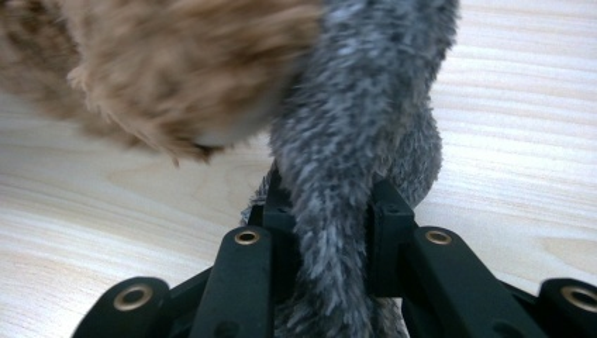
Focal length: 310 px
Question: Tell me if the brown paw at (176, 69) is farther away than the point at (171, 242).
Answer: Nope.

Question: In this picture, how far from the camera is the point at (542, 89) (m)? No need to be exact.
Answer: 0.19m.

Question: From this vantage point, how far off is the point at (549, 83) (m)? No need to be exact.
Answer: 0.19m.

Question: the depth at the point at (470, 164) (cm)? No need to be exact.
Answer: 17cm.

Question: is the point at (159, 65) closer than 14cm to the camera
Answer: Yep.

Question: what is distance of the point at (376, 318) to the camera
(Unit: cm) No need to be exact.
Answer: 8cm.

